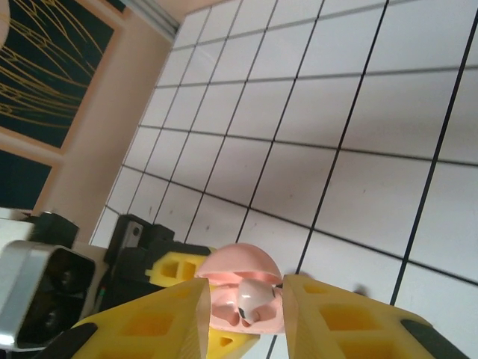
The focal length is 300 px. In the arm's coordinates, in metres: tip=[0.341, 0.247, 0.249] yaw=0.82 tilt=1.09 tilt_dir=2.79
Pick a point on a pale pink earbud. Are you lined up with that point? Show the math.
Pale pink earbud: at (256, 293)
Going straight down, the gripper lands at: (405, 319)
Error right in the picture ~ -0.018 m
Error up in the picture ~ 0.004 m
Picture right, in the arm's axes = (cos(yaw), sin(yaw)) = (cos(0.82), sin(0.82)) = (0.682, 0.731)
Picture up, in the arm's axes = (-sin(yaw), cos(yaw)) = (-0.731, 0.682)
Move = error right * picture right + error up * picture up = -0.018 * (0.682, 0.731) + 0.004 * (-0.731, 0.682) = (-0.015, -0.010) m
Goal = tip + move = (0.341, 0.247) + (-0.015, -0.010) = (0.326, 0.237) m
Distance to move = sqrt((-0.015)**2 + (-0.010)**2) = 0.018 m
Lined up (within 0.02 m)? 0.018 < 0.02, so yes
